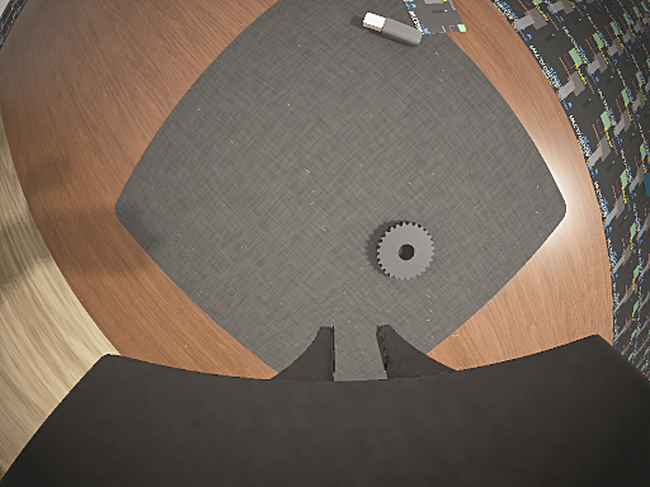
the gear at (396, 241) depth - 9 in.
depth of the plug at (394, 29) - 7 in.
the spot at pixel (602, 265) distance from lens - 9 in.
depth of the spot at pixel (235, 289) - 10 in.
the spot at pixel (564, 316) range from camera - 10 in.
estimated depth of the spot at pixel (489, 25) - 7 in.
